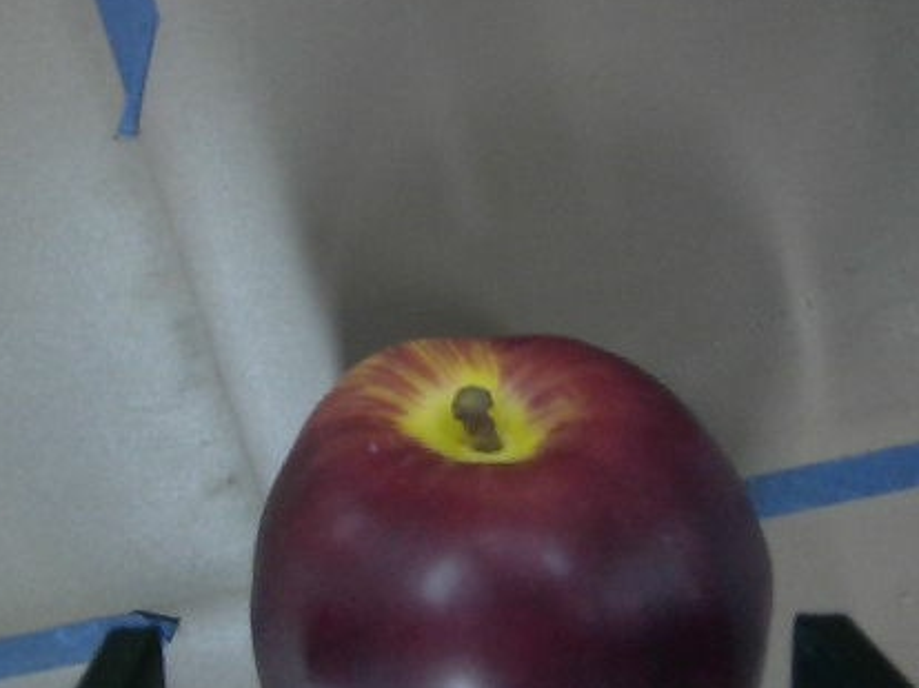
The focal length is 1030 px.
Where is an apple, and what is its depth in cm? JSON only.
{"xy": [511, 564], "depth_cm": 13.8}
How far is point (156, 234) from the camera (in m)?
0.19
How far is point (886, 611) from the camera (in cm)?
20.5
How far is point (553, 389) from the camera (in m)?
0.16
